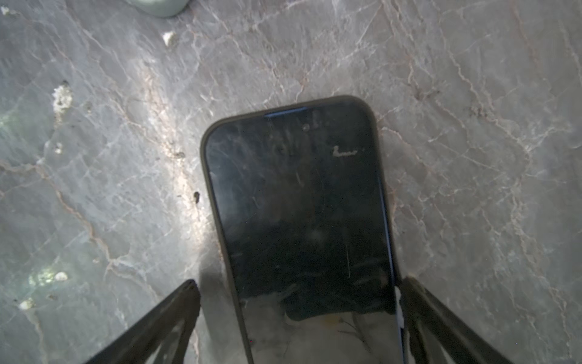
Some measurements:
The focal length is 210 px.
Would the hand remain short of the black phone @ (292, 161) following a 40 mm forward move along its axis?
no
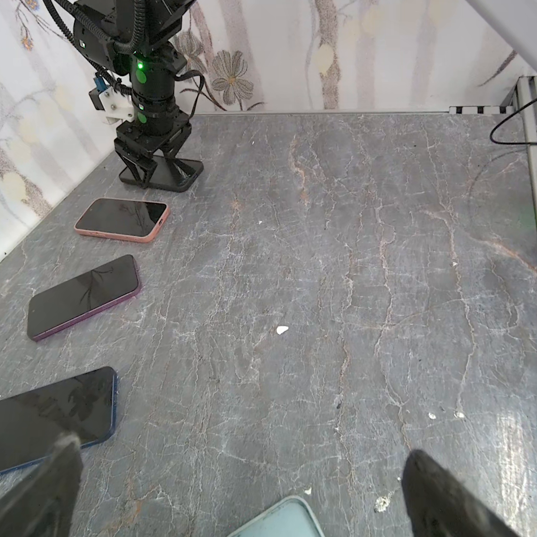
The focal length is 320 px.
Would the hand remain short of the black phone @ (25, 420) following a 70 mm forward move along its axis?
yes
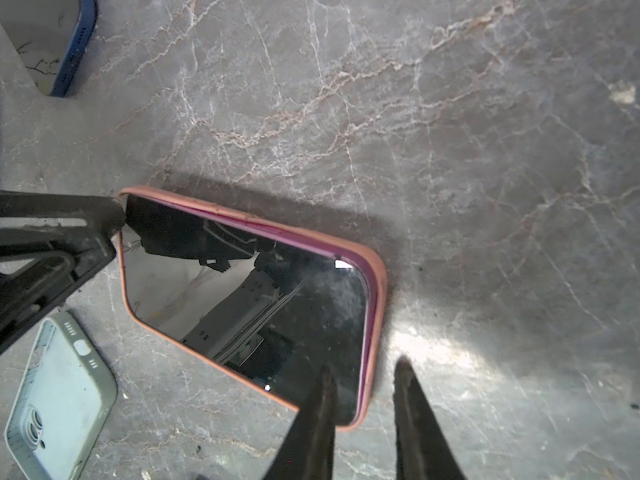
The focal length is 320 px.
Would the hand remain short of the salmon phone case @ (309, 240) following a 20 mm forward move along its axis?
yes
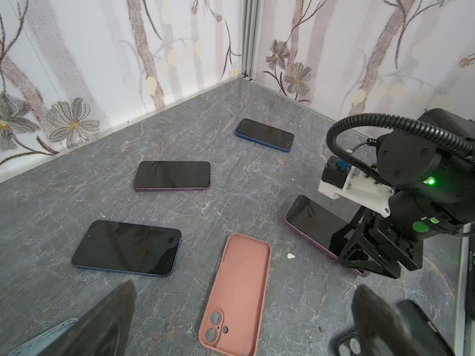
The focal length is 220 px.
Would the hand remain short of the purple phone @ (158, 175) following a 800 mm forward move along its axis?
no
